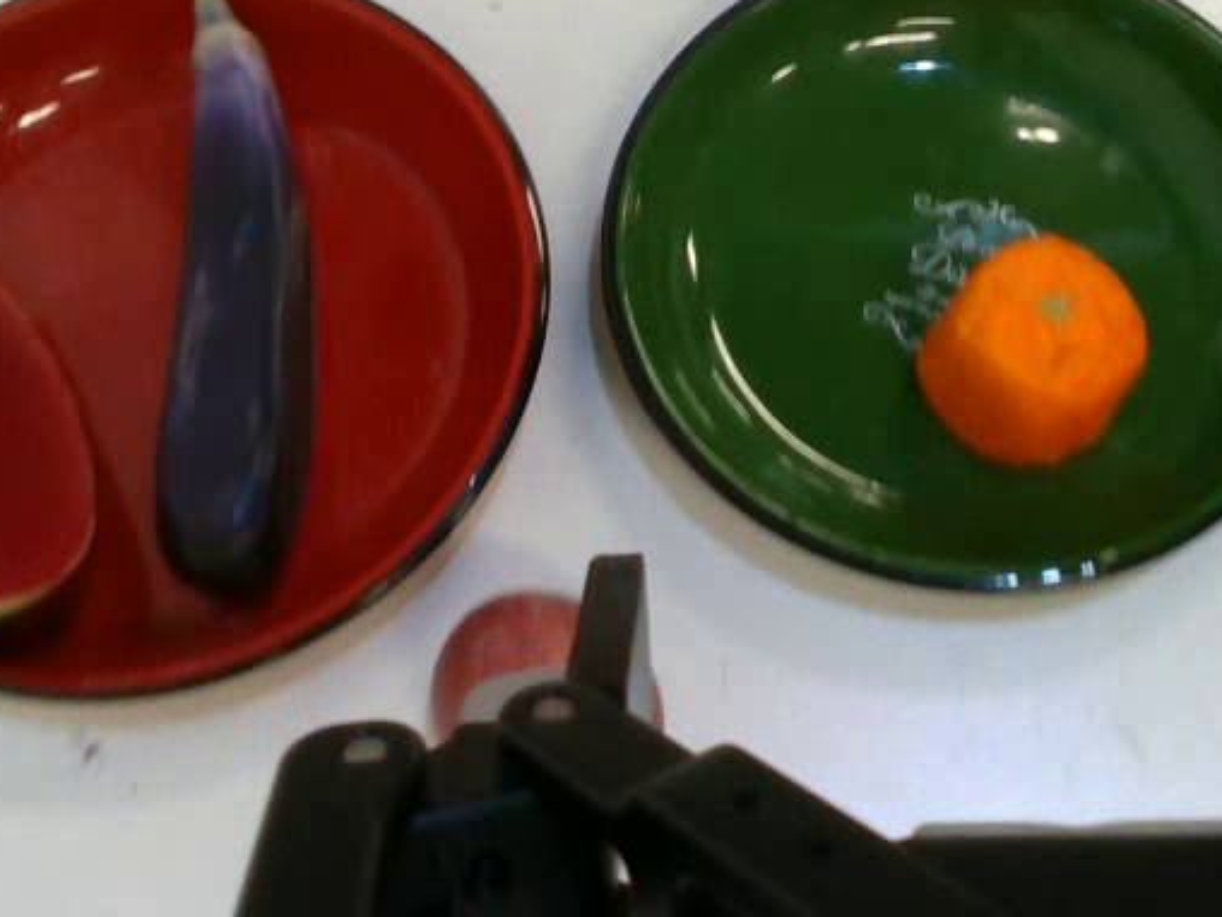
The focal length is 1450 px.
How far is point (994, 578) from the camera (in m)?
0.41
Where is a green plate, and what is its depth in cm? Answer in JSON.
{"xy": [912, 104], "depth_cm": 49.5}
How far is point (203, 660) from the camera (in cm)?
39.6
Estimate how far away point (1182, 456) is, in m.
0.44
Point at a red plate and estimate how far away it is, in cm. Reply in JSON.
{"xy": [61, 92], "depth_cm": 49.5}
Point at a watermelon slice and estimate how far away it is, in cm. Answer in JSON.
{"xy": [8, 460], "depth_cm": 41.1}
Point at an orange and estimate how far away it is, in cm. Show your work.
Position in the image: (1028, 362)
Opposite edges: (969, 443), (1105, 263)
Size in pixels = sqrt((1105 - 969)^2 + (443 - 263)^2) = 226 px
Real size: about 6.6 cm
Depth = focal length * real size / size in pixels = 1450 * 6.6 / 226 = 42.3 cm
